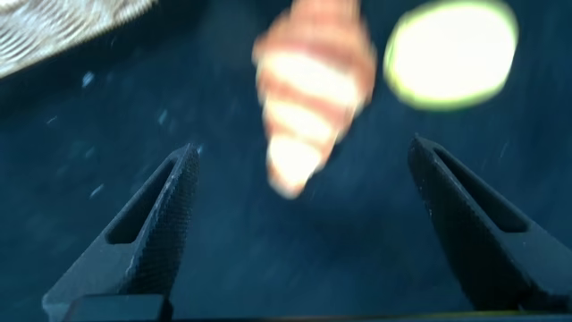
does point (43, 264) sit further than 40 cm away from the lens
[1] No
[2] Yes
[1] No

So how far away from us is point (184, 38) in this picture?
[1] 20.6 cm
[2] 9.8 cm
[1] 20.6 cm

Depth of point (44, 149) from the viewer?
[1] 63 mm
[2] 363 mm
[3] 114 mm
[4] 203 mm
[4] 203 mm

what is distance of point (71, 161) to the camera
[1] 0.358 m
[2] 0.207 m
[2] 0.207 m

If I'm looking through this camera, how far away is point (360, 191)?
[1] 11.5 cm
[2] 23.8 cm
[2] 23.8 cm

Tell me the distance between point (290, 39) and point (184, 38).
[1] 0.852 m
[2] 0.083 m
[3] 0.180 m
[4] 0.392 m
[2] 0.083 m

